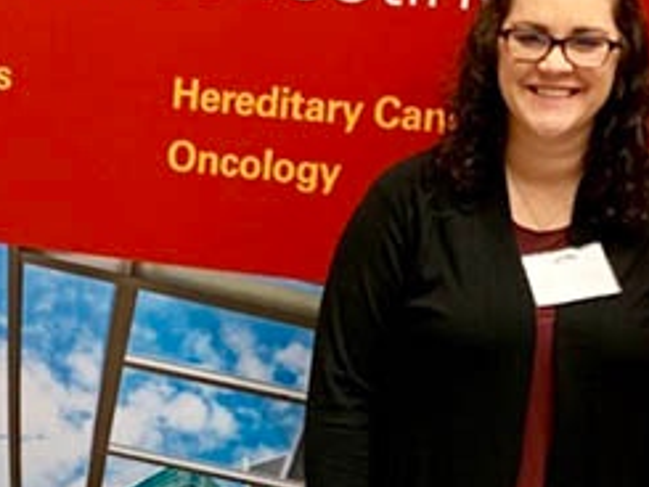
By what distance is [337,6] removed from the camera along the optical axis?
7.87 ft

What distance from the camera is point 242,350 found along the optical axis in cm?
249

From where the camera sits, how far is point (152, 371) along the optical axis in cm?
253

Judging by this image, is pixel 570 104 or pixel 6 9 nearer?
pixel 570 104

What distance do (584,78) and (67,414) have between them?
3.33ft

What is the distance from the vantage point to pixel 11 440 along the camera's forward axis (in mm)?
2604

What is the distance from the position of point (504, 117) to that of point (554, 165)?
0.29ft

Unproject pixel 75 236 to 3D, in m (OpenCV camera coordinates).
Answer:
(-0.38, -0.01, 2.54)

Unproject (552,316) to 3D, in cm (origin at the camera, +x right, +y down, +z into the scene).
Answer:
(27, 9, 201)

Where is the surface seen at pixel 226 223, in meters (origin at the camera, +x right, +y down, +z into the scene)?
(-0.15, -0.03, 2.48)

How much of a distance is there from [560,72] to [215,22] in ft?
2.12

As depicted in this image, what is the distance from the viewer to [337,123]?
7.93 feet

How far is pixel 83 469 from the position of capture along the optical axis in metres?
2.57

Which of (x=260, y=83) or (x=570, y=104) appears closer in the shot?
(x=570, y=104)

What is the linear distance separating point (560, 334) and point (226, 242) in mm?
650

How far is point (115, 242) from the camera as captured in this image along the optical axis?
2532 mm

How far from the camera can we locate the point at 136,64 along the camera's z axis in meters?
2.50

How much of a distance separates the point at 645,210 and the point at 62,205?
93cm

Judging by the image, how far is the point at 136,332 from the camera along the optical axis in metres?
2.53

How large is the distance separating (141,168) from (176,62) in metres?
0.17

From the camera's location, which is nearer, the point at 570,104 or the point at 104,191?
the point at 570,104
